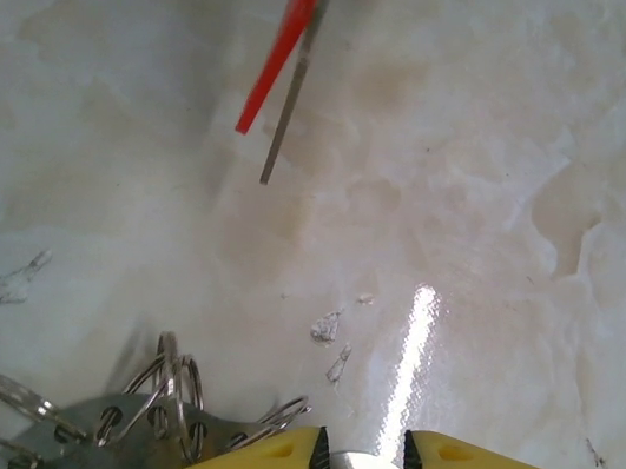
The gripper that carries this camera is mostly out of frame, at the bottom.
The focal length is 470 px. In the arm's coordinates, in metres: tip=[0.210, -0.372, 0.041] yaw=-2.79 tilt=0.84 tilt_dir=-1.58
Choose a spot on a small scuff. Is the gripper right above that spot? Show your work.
Small scuff: at (11, 288)
Spot straight below the gripper: (330, 448)
Offset right in the picture ~ -0.075 m
Offset up in the picture ~ 0.034 m
Picture right, in the arm's axes = (cos(yaw), sin(yaw)) = (cos(-2.79), sin(-2.79)) = (-0.939, -0.344)
Picture up, in the arm's axes = (-sin(yaw), cos(yaw)) = (0.344, -0.939)
Move = offset right * picture right + offset up * picture up = -0.075 * (-0.939, -0.344) + 0.034 * (0.344, -0.939) = (0.082, -0.006) m
New position = tip + move = (0.210, -0.372) + (0.082, -0.006) = (0.292, -0.378) m
Length of the move = sqrt(0.082**2 + (-0.006)**2) = 0.082 m
Lined up (within 0.02 m)? 0.082 >= 0.02, so no
